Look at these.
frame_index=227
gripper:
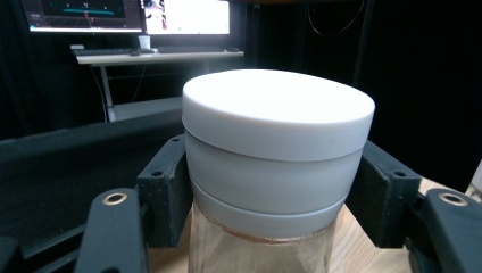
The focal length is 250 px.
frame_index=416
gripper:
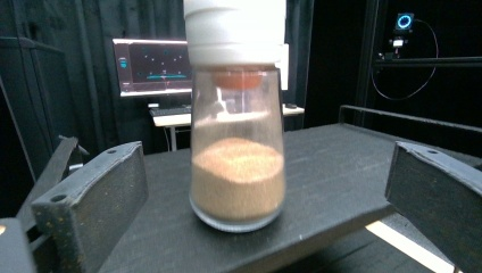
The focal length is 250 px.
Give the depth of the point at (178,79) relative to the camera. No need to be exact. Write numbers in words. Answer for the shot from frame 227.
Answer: six feet
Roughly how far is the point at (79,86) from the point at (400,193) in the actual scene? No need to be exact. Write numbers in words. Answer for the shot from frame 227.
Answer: seven feet
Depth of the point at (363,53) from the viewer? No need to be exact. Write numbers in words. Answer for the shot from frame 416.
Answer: four feet
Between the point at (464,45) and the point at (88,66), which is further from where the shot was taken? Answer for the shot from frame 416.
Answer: the point at (88,66)
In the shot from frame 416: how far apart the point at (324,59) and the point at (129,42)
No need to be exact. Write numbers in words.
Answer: four feet
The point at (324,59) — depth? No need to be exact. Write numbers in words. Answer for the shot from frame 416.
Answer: five feet
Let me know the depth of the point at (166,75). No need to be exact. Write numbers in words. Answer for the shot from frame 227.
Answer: six feet
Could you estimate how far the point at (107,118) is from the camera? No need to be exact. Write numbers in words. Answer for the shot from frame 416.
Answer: eight feet
